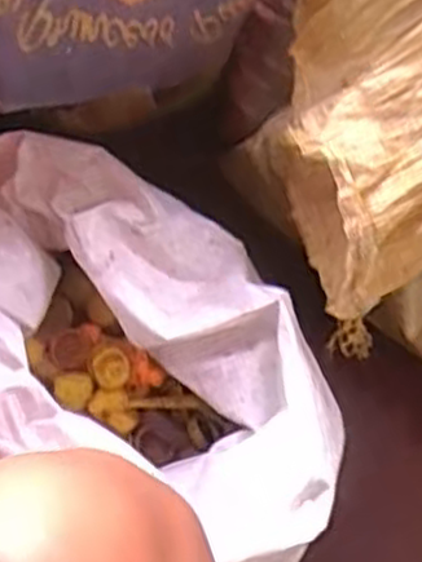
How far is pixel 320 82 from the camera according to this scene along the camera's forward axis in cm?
65.2

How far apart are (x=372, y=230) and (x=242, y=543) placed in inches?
8.11

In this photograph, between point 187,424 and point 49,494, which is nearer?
point 49,494

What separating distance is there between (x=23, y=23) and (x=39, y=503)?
1.265 ft

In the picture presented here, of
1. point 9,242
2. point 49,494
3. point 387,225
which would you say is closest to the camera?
point 49,494

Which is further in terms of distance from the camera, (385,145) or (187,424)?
(187,424)

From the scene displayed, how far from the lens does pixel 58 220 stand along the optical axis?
0.675 meters

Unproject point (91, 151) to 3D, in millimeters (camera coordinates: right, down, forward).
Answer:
(-96, -104, 686)

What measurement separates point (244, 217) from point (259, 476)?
1.379ft

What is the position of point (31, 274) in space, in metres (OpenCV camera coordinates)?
(-0.141, -0.005, 0.674)

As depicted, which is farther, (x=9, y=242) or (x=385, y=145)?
(x=9, y=242)

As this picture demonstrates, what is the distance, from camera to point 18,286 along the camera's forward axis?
2.140ft

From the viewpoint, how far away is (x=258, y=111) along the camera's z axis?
0.886m

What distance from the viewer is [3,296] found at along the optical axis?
64.6 cm

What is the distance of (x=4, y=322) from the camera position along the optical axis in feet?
2.081

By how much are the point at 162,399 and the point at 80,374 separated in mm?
71

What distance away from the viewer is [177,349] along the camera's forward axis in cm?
64.7

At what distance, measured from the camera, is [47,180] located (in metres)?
0.688

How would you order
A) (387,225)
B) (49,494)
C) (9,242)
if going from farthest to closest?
(9,242) → (387,225) → (49,494)

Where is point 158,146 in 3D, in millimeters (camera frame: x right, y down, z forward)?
(-56, -145, 924)

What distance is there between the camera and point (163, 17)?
0.602 m

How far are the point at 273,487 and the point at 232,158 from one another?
1.348 ft

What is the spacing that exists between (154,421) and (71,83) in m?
0.278
